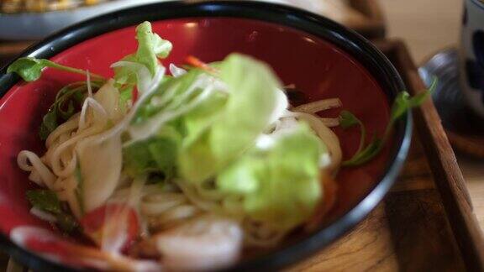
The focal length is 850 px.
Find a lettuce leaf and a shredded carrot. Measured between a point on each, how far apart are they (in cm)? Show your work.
Lettuce leaf: at (232, 119), depth: about 35.4 cm
Shredded carrot: at (199, 64), depth: about 42.1 cm
Difference in the image plane: about 3.4 cm
Depth difference = 42.1 - 35.4 = 6.7 cm
Straight-line distance = sqrt(difference in the image plane^2 + depth difference^2) = sqrt(3.4^2 + 6.7^2) = 7.5 cm
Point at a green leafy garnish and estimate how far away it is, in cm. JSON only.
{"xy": [394, 116], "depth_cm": 38.4}
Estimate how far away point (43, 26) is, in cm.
55.3
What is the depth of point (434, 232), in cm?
42.5
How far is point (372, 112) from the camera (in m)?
0.412
